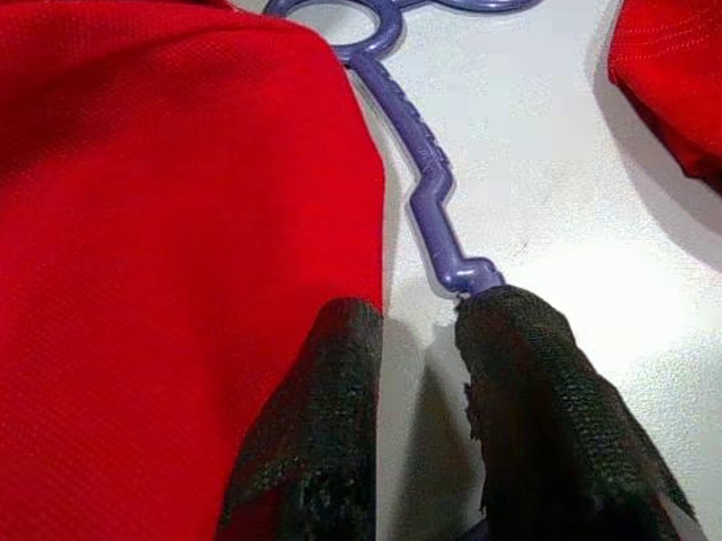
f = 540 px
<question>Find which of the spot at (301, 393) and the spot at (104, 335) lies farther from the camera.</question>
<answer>the spot at (104, 335)</answer>
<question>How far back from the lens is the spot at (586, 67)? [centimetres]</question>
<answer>roughly 16.8 centimeters</answer>
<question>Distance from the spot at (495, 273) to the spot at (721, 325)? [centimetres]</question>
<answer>roughly 5.4 centimeters</answer>
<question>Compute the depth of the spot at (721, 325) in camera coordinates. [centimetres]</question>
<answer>roughly 12.0 centimeters</answer>
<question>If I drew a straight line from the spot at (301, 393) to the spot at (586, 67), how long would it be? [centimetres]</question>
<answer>roughly 15.1 centimeters</answer>
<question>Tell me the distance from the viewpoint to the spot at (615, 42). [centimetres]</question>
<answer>roughly 16.3 centimeters</answer>
